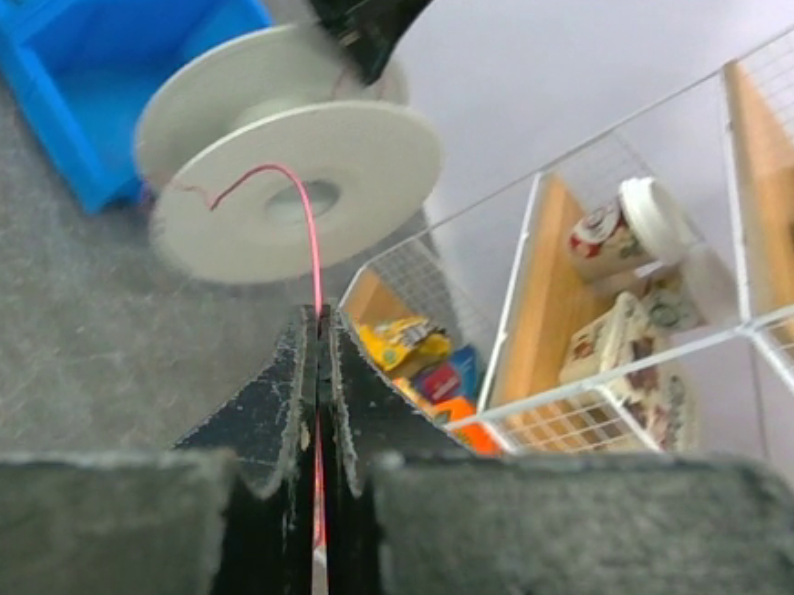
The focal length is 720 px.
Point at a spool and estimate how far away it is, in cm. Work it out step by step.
Location: (276, 93)
Edge pixels: (156, 191), (411, 111)
Size in the image = √((411 − 156)² + (191 − 111)²) = 267 px
Actual size ≈ 15.7 cm
Depth = focal length × actual size ÷ size in the image = 720 × 15.7 ÷ 267 = 42.3 cm
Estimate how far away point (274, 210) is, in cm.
47.3
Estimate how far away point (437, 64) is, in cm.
97.9
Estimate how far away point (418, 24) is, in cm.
100.7
